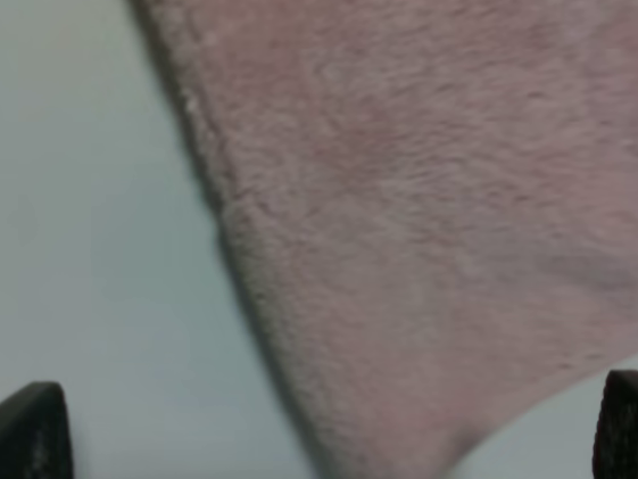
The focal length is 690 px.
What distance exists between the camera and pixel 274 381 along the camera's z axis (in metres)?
0.166

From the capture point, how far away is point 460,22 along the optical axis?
0.162 m

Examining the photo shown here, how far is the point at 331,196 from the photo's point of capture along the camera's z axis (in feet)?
0.508

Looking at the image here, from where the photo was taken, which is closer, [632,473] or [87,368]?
[632,473]

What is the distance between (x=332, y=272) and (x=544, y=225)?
56mm

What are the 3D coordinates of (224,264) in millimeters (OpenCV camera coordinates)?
(-22, 6, 158)

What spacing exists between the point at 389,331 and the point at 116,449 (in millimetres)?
68

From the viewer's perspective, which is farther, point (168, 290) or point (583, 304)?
point (583, 304)

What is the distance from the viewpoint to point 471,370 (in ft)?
0.558

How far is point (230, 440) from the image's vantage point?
0.165 meters

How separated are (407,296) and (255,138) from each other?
0.052 metres

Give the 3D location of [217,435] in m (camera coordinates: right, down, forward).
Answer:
(-0.024, 0.046, 0.164)

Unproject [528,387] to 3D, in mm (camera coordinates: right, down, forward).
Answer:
(53, 37, 176)

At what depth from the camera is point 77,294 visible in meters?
0.150

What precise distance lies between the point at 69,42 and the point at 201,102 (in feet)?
0.098

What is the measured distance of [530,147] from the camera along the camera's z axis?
0.560 feet

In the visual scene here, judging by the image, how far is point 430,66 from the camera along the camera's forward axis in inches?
6.33

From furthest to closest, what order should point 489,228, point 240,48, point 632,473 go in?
1. point 489,228
2. point 240,48
3. point 632,473

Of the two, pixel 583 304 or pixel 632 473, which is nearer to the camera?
pixel 632 473

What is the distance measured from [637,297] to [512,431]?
4.8 centimetres

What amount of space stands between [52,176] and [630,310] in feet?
0.479

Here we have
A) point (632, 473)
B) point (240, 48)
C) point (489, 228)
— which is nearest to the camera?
point (632, 473)

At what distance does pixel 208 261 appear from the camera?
0.157 m
